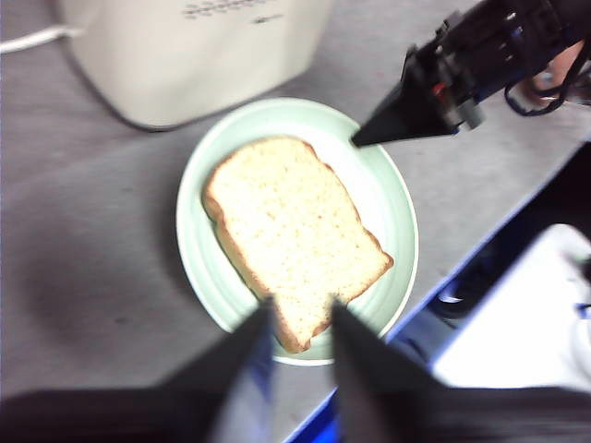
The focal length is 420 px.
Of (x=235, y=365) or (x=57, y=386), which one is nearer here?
(x=235, y=365)

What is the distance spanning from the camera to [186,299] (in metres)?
0.351

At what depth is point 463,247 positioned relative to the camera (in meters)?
0.472

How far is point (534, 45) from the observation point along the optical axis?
0.850 ft

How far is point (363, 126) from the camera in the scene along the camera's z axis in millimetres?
345

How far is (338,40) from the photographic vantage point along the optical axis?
580 mm

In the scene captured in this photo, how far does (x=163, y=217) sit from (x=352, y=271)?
0.179m

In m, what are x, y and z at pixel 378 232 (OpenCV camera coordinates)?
(0.065, 0.008, 0.360)

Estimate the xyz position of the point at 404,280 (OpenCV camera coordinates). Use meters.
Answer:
(0.081, 0.046, 0.331)

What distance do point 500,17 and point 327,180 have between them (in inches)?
6.19

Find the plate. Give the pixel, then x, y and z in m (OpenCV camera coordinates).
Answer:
(189,231), at (-0.079, 0.006, 0.295)

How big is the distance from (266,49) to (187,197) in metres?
0.185

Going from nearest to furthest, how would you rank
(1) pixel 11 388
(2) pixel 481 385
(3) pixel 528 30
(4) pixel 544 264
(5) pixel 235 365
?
(5) pixel 235 365 → (3) pixel 528 30 → (1) pixel 11 388 → (2) pixel 481 385 → (4) pixel 544 264

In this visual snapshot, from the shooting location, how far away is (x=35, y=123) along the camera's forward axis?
389 mm

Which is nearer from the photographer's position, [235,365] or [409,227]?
[235,365]

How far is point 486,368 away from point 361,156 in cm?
23.8

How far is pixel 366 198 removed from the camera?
36.7 cm

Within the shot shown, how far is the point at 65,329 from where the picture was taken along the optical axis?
0.316 meters
